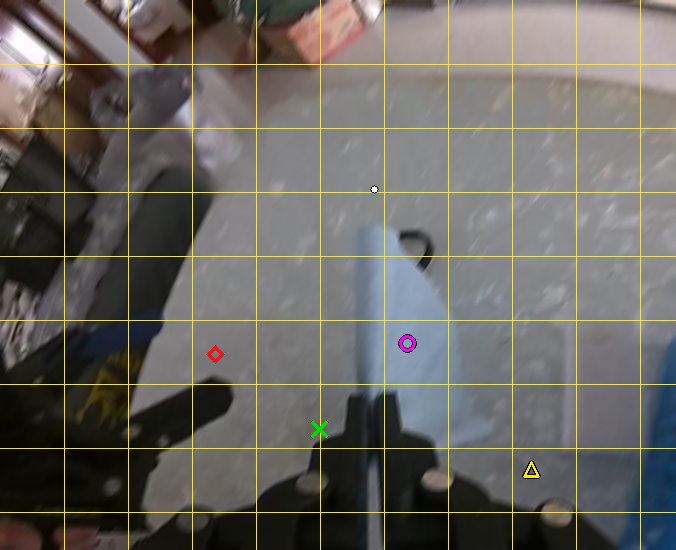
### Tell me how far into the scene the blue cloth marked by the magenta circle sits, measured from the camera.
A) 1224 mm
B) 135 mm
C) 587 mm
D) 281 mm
B)

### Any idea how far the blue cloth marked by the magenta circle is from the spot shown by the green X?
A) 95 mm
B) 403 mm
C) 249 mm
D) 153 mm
D)

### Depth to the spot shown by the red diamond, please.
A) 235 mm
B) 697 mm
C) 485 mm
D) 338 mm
D)

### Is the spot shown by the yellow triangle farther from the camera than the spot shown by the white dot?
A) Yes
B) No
B)

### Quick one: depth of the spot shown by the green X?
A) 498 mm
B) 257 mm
B)

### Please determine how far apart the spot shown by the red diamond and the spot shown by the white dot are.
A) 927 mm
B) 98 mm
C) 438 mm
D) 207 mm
D)

